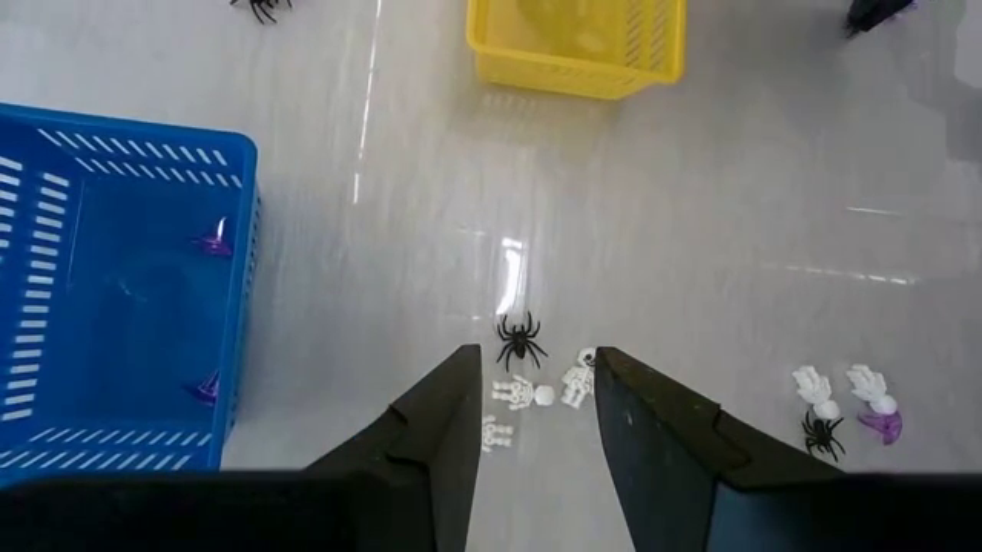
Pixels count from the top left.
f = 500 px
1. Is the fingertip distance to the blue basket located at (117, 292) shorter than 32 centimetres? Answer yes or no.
Yes.
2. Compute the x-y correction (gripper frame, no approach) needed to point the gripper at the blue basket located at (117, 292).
Left: 20.4 centimetres and down: 3.6 centimetres.
